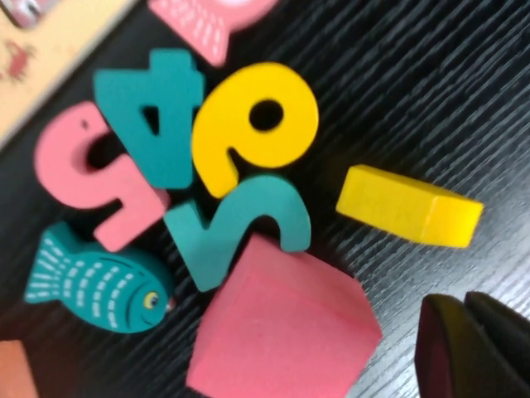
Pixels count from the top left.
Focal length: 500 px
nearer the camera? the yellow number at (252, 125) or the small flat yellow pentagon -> The small flat yellow pentagon
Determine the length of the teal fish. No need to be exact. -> ~0.04 m
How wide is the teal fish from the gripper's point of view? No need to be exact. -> ~0.02 m
